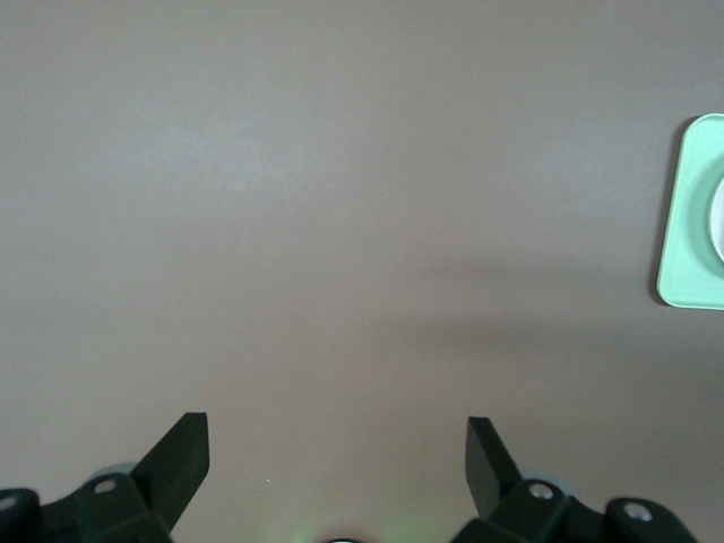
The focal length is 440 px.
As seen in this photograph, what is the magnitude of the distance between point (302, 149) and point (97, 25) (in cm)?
31.7

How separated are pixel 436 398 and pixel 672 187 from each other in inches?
17.77

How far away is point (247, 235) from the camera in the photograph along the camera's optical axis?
62.7 centimetres

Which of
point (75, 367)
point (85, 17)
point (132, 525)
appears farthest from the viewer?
point (75, 367)

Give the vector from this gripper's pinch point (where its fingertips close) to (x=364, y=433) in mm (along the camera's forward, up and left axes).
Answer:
(509, -180, -9)

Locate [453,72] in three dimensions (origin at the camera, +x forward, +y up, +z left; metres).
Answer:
(0.589, 0.275, -0.118)

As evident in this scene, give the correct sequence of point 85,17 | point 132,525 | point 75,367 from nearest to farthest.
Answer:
point 132,525
point 85,17
point 75,367

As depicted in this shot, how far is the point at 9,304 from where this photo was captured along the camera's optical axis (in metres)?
0.646

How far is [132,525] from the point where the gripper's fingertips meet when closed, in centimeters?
8.6

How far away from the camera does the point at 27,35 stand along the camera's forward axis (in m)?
0.586

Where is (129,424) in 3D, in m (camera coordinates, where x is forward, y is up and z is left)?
(0.674, -0.230, 0.366)

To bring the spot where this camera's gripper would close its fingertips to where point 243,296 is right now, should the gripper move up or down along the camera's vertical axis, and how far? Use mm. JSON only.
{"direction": "up", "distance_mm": 32}

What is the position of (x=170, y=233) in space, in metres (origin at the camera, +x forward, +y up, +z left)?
(0.627, 0.061, 0.280)

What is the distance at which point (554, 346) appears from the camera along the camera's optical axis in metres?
0.648

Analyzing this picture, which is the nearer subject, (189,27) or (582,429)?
(189,27)

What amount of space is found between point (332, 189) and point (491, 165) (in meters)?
0.224

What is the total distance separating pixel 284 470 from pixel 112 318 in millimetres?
349

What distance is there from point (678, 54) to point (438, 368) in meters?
0.537

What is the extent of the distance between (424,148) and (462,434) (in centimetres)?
43.0

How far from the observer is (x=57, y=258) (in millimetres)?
634

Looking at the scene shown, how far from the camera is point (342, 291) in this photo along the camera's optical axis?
2.093ft

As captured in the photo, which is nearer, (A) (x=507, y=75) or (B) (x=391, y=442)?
(A) (x=507, y=75)

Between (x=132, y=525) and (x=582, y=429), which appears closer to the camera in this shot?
(x=132, y=525)

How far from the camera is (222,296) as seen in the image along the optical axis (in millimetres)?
641

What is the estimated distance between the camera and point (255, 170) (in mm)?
612

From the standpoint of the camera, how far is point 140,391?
666 millimetres

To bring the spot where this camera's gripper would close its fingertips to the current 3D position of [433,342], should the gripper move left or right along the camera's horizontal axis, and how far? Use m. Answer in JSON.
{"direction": "right", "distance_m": 0.111}
